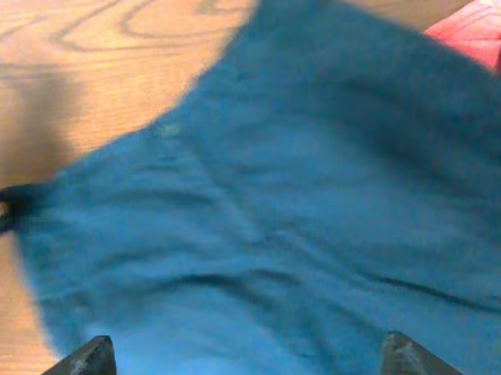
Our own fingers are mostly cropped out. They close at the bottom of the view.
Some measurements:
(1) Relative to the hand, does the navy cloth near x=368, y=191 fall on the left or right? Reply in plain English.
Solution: Right!
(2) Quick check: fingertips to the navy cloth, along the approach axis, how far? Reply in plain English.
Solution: 28.3 centimeters ahead.
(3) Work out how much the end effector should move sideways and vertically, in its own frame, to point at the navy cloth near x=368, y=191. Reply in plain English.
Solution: Move 11.3 centimeters to the right and 6.1 centimeters down.
